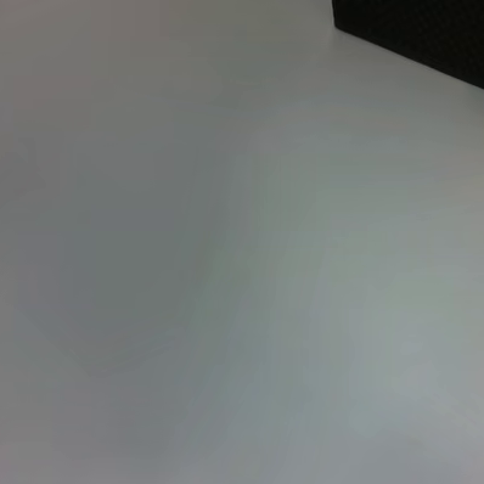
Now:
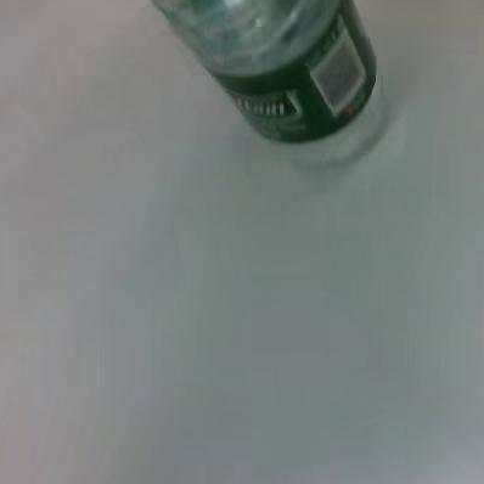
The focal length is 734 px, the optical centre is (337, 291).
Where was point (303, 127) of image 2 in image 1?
out of view
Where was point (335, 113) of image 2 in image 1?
out of view
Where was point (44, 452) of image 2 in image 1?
out of view
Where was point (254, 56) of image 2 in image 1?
out of view
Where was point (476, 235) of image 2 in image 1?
[75, 239]
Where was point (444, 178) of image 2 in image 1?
[28, 165]
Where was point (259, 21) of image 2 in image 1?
out of view
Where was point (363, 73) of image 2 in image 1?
out of view
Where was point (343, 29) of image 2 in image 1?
out of view
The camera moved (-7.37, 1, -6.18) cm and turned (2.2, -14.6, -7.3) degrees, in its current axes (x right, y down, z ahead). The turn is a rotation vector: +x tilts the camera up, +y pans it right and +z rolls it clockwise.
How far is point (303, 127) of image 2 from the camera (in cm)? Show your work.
In image 1: out of view, so can't triangulate
Depth by eye: about 28.8 cm
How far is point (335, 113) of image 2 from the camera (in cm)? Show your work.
In image 1: out of view, so can't triangulate
Depth by eye: about 28.7 cm
